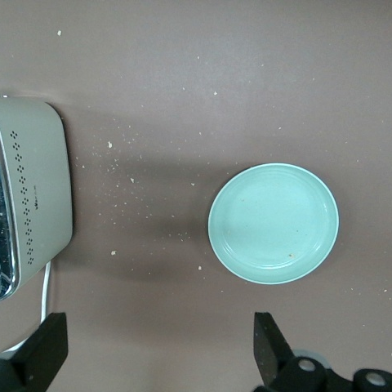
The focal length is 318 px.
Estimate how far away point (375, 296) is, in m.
0.53
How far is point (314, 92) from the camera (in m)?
0.46
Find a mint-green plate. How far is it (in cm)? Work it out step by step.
Location: (274, 223)
Edges: (208, 224), (338, 224)
Apparent size = 338 - 208 = 130 px
True size ~ 20.1 cm
Depth = focal length * true size / apparent size = 318 * 20.1 / 130 = 49.2 cm
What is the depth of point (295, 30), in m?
0.44
